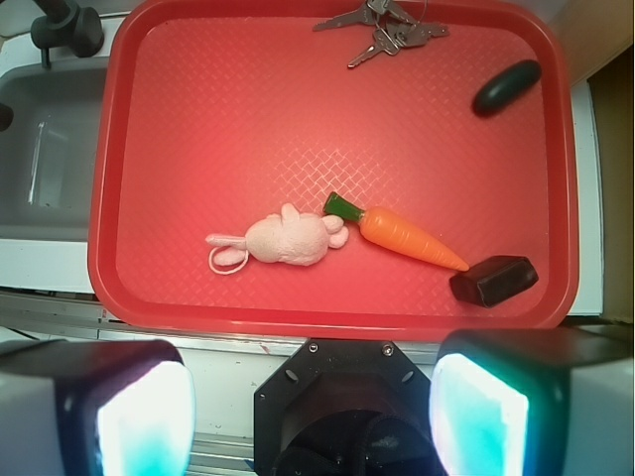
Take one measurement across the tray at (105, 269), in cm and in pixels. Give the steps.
Physical size ~ 45.3 cm
Edges: (95, 171), (574, 171)
Size in pixels = 574 - 95 = 479 px
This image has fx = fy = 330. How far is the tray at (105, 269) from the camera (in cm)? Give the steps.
Distance = focal length * physical size / size in pixels = 330 * 45.3 / 479 = 31.2 cm
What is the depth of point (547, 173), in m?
0.308
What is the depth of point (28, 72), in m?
0.347
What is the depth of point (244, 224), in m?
0.310
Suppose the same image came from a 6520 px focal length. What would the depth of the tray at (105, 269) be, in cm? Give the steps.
Distance = focal length * physical size / size in pixels = 6520 * 45.3 / 479 = 616.6 cm
